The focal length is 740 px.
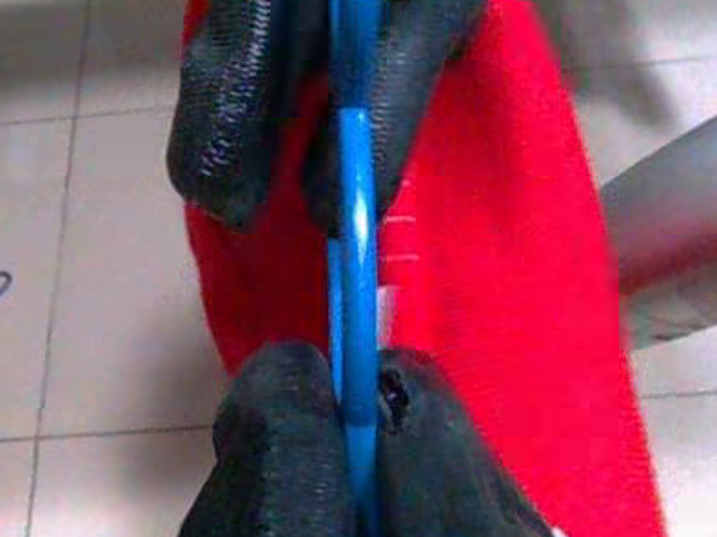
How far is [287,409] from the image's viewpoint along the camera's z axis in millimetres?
73

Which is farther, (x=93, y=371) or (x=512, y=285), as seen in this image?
(x=93, y=371)

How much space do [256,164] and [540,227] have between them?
2.36 inches

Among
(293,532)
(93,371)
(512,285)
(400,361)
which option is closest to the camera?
(293,532)

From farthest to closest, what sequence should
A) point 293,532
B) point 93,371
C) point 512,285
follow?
1. point 93,371
2. point 512,285
3. point 293,532

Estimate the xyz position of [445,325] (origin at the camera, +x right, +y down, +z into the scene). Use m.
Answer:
(0.015, 0.010, 0.132)

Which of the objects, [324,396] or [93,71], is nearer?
[324,396]

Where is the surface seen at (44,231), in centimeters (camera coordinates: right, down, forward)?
(-44.6, -5.4, 101.6)

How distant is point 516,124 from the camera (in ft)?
0.47

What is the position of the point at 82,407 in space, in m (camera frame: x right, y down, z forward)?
(-0.348, 0.175, 0.894)

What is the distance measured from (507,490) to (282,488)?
0.068 feet

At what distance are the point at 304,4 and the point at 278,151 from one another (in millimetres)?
19

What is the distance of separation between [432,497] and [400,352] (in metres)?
0.02

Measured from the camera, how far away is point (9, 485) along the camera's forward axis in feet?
2.79

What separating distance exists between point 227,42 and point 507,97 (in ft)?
0.21

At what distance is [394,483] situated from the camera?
6.7cm

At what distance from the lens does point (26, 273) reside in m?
0.99

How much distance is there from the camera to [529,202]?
0.456 feet

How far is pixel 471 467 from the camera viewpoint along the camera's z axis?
0.07 m

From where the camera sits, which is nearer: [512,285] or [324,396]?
[324,396]

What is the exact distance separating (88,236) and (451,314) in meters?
0.96

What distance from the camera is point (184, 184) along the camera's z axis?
9.8 centimetres

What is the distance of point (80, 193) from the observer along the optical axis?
1046mm
